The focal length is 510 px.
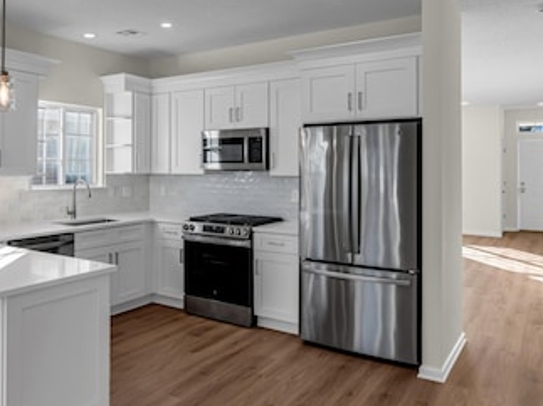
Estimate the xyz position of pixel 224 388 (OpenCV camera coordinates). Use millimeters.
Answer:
(-335, 1226, 3500)

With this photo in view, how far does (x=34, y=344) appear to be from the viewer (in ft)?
7.72

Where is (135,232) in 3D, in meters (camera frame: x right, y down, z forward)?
(-1.39, 0.29, 5.06)

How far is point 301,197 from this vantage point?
435 cm

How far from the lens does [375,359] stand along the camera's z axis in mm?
4165

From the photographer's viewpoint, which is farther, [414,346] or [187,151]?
[187,151]

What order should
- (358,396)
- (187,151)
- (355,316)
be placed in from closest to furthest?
1. (358,396)
2. (355,316)
3. (187,151)

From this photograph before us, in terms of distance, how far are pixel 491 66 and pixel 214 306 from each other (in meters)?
4.58

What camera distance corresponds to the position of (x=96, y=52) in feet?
17.3

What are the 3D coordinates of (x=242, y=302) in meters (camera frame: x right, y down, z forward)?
(-0.29, 0.91, 4.79)

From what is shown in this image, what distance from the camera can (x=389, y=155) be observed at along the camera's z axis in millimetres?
3939

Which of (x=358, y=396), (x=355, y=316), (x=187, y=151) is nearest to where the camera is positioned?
(x=358, y=396)

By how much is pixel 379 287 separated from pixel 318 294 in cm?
51

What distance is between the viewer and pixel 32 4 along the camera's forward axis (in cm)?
378

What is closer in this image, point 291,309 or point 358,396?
point 358,396

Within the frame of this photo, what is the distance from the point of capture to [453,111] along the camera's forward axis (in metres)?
4.26

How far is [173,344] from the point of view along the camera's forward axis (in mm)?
4229

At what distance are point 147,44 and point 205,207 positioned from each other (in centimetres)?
190

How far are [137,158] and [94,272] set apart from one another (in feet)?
9.96

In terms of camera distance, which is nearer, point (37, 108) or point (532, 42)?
point (37, 108)

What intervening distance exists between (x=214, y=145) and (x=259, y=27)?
1.24m

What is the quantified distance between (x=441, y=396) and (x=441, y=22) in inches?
99.7

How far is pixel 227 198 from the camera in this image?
18.1 feet
